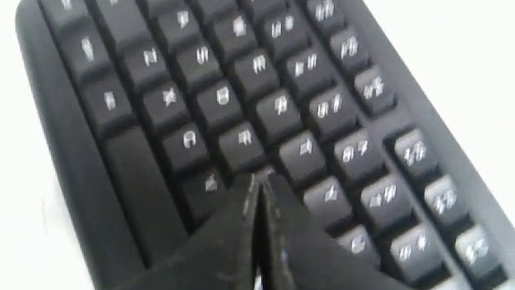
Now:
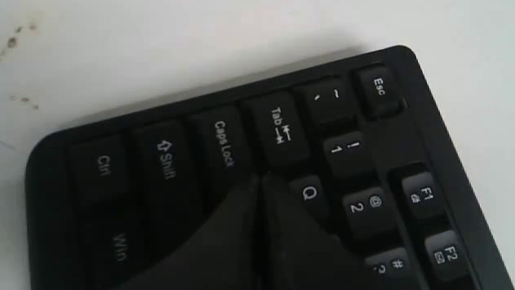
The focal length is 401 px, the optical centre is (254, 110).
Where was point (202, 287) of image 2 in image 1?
on the gripper
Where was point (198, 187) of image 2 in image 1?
[137, 6]
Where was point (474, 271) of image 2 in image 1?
[348, 22]
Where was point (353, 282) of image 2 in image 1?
on the gripper
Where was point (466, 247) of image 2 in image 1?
[340, 9]
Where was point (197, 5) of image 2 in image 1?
out of view
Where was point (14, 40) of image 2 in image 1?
out of view
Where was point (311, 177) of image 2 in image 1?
out of view
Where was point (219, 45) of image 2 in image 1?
out of view
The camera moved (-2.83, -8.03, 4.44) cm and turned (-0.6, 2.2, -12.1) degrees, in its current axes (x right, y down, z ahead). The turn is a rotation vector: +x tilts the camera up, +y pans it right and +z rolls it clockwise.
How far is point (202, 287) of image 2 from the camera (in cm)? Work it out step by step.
Same point in image 1: it moves with the camera, so can't triangulate
Estimated depth ≈ 5.8 cm
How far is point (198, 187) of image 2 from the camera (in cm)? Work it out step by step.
Same point in image 1: (137, 6)
Lens distortion: small
With the camera's turn undone = (137, 6) rotated by (0.6, -2.2, 12.1) degrees = (145, -24)
Parallax in y = -24 − 187 = -211 px
Pixels from centre = -24 − 110 = -134 px
Depth = (focal length × move down − pixels from centre × move ahead) ÷ parallax = (401 × (-8.03) − (-134) × 4.44) ÷ (-211) = (-3220.03 − (-594.96)) ÷ (-211) = -2625.07 ÷ (-211) = 12.4 cm
